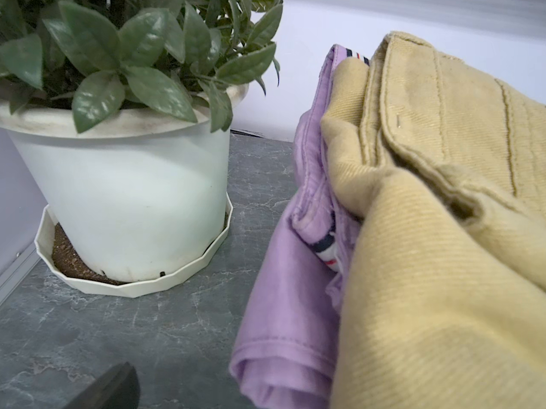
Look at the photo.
real distance the spot at pixel x=71, y=321 to the spot at pixel x=248, y=19 - 233 mm
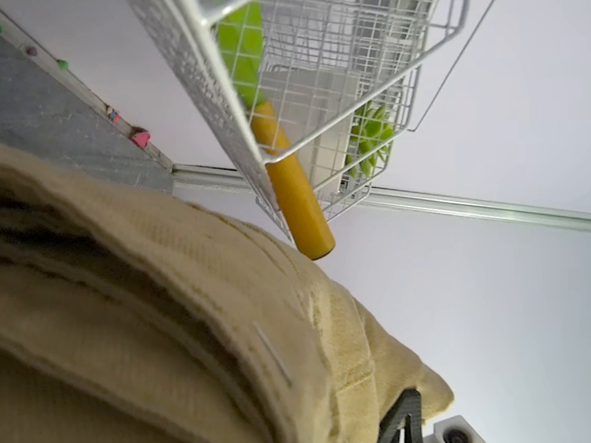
real distance the spot at pixel x=312, y=251 to the spot at pixel x=149, y=135 - 582 mm
